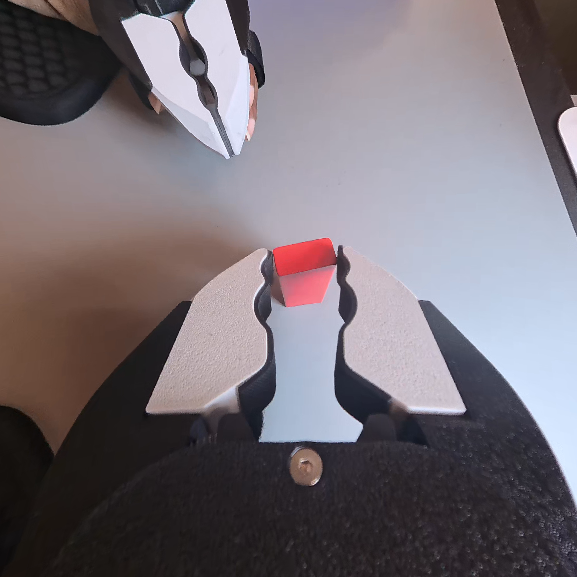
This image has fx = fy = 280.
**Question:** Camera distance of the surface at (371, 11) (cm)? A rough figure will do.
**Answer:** 29 centimeters

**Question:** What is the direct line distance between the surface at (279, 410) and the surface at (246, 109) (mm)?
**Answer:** 202 millimeters

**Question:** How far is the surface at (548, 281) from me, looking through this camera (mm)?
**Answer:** 220 millimeters

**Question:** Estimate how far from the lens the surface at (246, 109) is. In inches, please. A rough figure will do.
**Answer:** 7 inches

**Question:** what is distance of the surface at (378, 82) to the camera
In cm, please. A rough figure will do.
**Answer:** 27 centimeters

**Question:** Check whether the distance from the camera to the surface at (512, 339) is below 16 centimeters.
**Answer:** no

